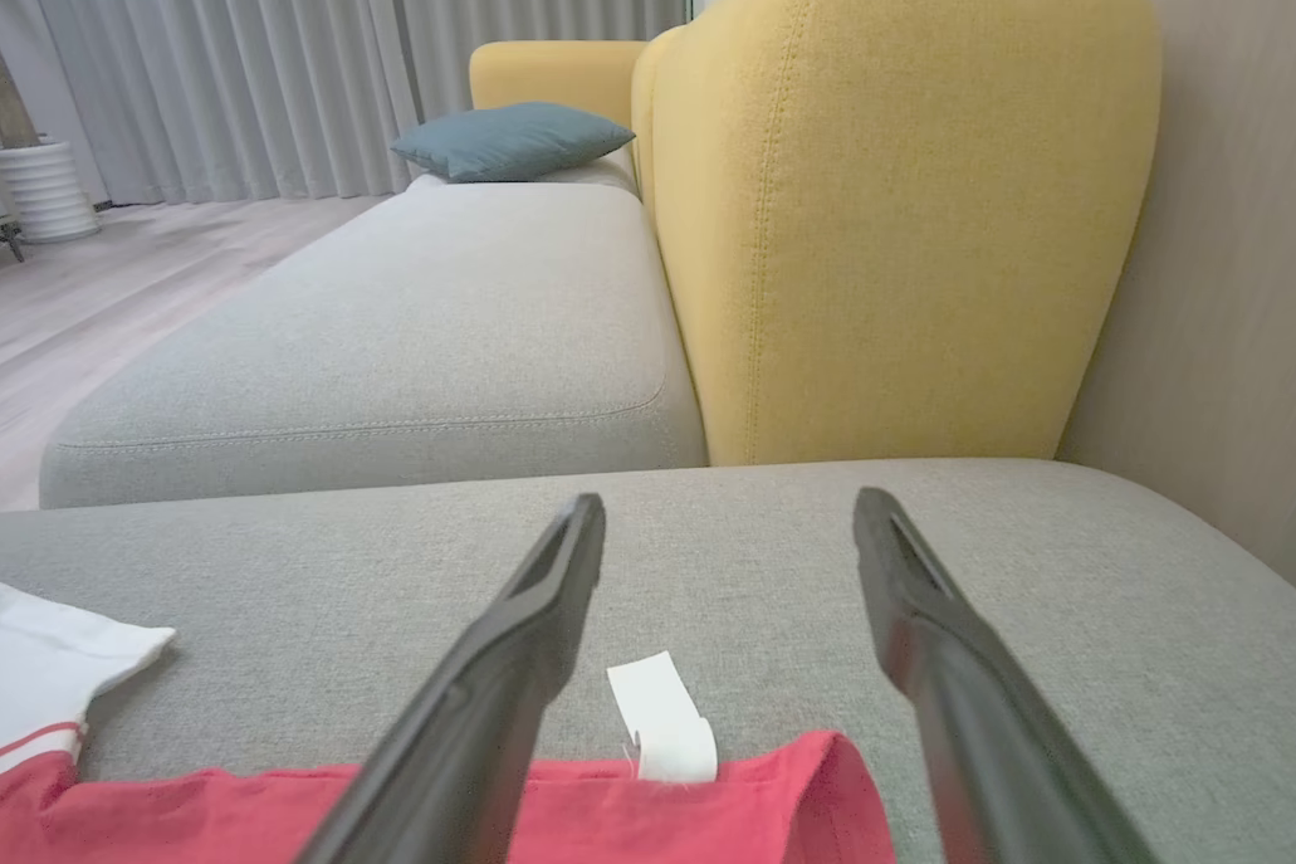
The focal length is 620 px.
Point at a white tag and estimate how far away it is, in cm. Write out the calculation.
Pixel: (663, 714)
Endpoints: (627, 734), (698, 713)
Span in the image = √((698 - 627)² + (734 - 713)²) = 74 px
Real span ≈ 2.6 cm
Depth = focal length × real span / span in the image = 620 × 2.6 / 74 = 21.8 cm
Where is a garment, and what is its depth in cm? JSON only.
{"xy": [165, 813], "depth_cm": 17.9}
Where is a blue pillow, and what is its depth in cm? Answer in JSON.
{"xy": [507, 138], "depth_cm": 142.9}
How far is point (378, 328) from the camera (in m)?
0.585
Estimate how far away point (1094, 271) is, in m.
0.446
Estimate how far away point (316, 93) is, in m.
2.976
